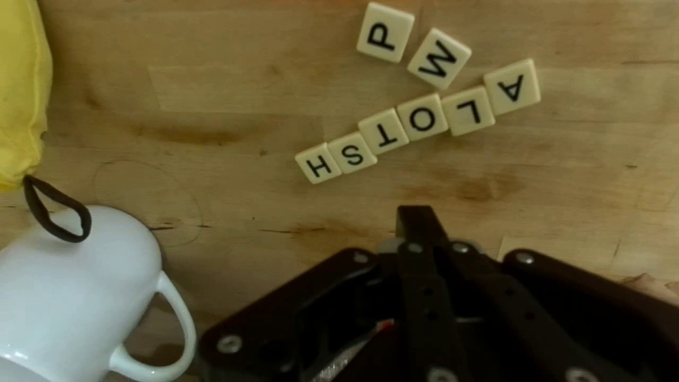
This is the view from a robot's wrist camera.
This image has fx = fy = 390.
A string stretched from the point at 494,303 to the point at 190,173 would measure 0.178 m.
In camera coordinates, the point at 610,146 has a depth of 0.173 m.
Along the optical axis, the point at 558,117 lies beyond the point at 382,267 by 0.044 m.
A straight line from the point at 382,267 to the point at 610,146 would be 0.125 m long.
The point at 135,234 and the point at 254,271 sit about 0.077 m from each other.
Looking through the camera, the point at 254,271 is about 0.263 m away.
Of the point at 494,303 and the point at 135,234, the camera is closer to the point at 494,303.
